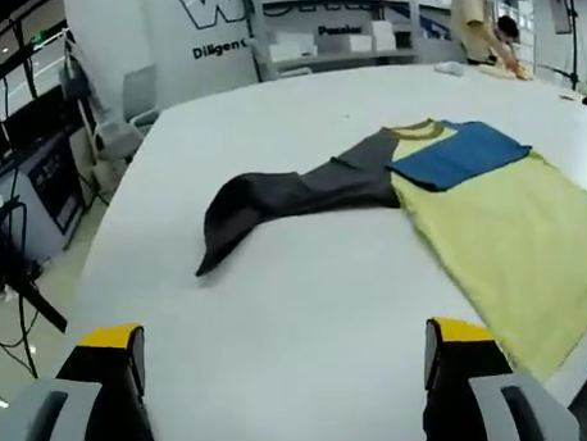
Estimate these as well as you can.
Between the dark grey sleeve at x=290, y=196 and the white table at x=251, y=282, the one closer to the camera is the white table.
Between the spot at pixel x=81, y=313 and the blue sleeve at x=459, y=153, the one closer to the camera is the spot at pixel x=81, y=313.
Between the spot at pixel x=164, y=385 and the spot at pixel x=496, y=101, the one closer to the camera is the spot at pixel x=164, y=385.
Between the spot at pixel x=117, y=160 and the spot at pixel x=192, y=92, the one closer to the camera is the spot at pixel x=117, y=160.
Between the spot at pixel x=122, y=262 and the spot at pixel x=256, y=66, the one closer to the camera is the spot at pixel x=122, y=262.
The blue sleeve at x=459, y=153 and the spot at pixel x=256, y=66 sit about 249.2 centimetres from each other.
